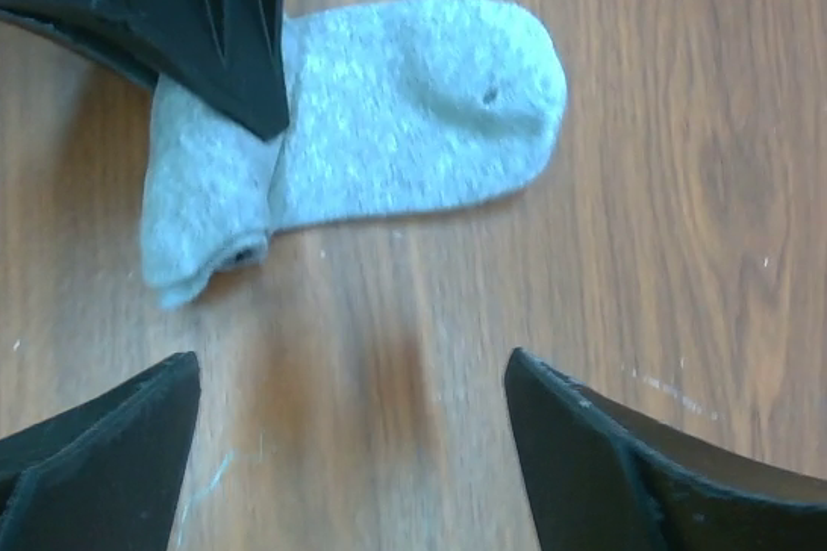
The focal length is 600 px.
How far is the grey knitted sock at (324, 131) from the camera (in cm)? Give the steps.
True span ≈ 14.6 cm
Opposite edges: (145, 192), (555, 53)
Span in pixels = √((555 − 145)² + (192 − 53)²) = 433 px
Depth = focal length × true span ÷ span in pixels = 600 × 14.6 ÷ 433 = 20.2 cm
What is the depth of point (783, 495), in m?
0.066
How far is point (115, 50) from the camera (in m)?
0.175
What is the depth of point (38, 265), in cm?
21.8
